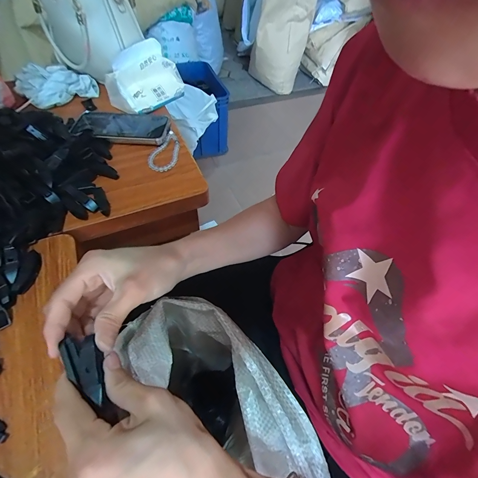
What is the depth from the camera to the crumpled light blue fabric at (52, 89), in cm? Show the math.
Opposite edges: (14, 86), (99, 90)
Actual size parallel to the image plane: about 18.4 cm
Size in the image = sqrt((99 - 14)^2 + (90 - 86)^2) = 85 px
Focal length: about 270 px
Distance from the camera = focal length * actual size / size in the image = 270 * 18.4 / 85 = 58.4 cm
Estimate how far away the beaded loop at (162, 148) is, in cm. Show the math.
Opposite edges: (178, 138), (151, 169)
Actual size parallel to the image plane: about 7.2 cm
Size in the image = sqrt((178 - 151)^2 + (169 - 138)^2) = 41 px
Distance from the camera = focal length * actual size / size in the image = 270 * 7.2 / 41 = 47.4 cm
